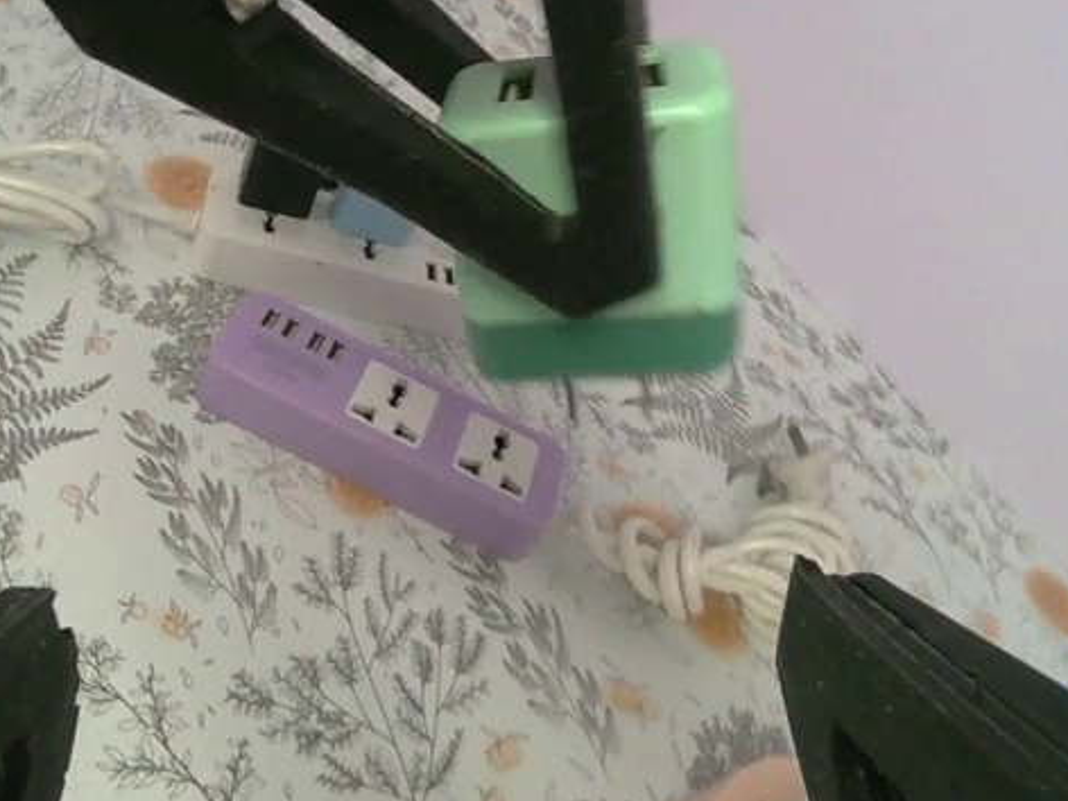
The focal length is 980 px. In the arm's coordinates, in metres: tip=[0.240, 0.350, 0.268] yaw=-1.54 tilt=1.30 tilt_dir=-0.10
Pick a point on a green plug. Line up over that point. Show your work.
Green plug: at (668, 329)
Where the gripper would land: below the image
Gap right in the image ≈ 0.032 m
Gap up in the image ≈ 0.052 m
Image right, in the arm's axes = (cos(yaw), sin(yaw)) = (cos(-1.54), sin(-1.54)) = (0.031, -1.000)
Image up, in the arm's axes = (-sin(yaw), cos(yaw)) = (1.000, 0.031)
Move = gap right * image right + gap up * image up = 0.032 * (0.031, -1.000) + 0.052 * (1.000, 0.031) = (0.053, -0.030) m
Goal = tip + move = (0.240, 0.350) + (0.053, -0.030) = (0.293, 0.320) m
Length of the move = sqrt(0.053^2 + (-0.030)^2) = 0.061 m
Lined up to begin with (within 0.02 m)? 0.061 >= 0.02, so no
